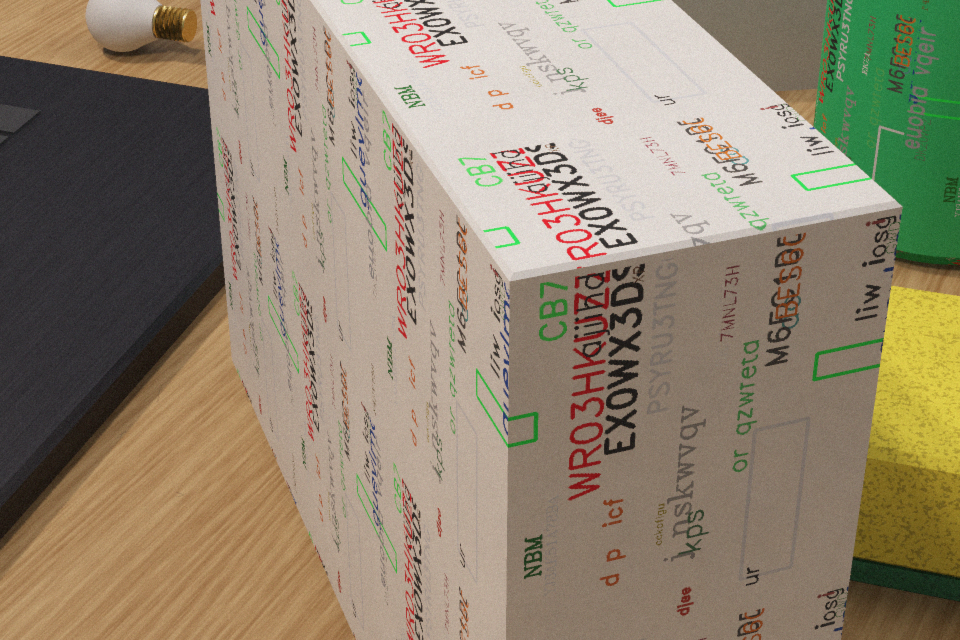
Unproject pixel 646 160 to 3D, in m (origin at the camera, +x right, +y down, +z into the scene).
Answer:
(0.025, -0.024, 0.280)

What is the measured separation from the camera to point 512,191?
0.892ft

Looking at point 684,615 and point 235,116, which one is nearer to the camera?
point 684,615

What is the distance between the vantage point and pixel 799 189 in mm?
272

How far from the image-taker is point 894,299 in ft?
1.481

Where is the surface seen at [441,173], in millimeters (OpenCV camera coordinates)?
(-6, -22, 277)

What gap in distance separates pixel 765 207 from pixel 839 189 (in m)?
0.013

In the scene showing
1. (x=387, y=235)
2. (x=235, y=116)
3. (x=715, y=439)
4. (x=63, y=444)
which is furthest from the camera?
(x=63, y=444)

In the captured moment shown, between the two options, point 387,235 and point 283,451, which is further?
point 283,451

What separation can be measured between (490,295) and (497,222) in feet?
0.035

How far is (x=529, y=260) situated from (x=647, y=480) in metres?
0.045

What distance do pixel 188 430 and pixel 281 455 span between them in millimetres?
33

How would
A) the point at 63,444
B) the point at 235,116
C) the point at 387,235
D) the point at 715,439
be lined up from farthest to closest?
the point at 63,444 → the point at 235,116 → the point at 387,235 → the point at 715,439

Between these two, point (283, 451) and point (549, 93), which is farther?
point (283, 451)

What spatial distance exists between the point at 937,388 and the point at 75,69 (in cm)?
32.7

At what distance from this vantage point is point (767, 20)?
24.36 inches

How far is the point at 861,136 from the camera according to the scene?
0.524 metres

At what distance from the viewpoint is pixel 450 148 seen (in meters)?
0.283

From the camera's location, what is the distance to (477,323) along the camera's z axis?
0.271m

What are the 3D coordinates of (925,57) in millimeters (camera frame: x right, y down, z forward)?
(120, -71, 500)

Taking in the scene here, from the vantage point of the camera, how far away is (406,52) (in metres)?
0.312

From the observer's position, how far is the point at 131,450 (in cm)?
46.3
